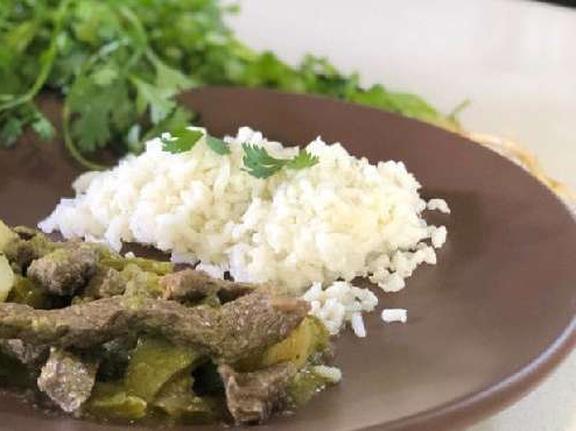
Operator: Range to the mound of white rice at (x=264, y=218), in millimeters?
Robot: ~547 millimetres.
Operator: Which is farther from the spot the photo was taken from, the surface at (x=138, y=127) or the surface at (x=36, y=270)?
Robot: The surface at (x=138, y=127).
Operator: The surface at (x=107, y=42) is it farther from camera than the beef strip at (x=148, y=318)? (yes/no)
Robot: Yes.
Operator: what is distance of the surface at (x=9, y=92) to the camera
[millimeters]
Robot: ~664 millimetres.
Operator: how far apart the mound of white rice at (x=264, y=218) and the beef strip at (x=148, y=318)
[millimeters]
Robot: ~87 millimetres.
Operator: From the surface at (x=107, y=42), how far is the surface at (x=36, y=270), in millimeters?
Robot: ~198 millimetres.
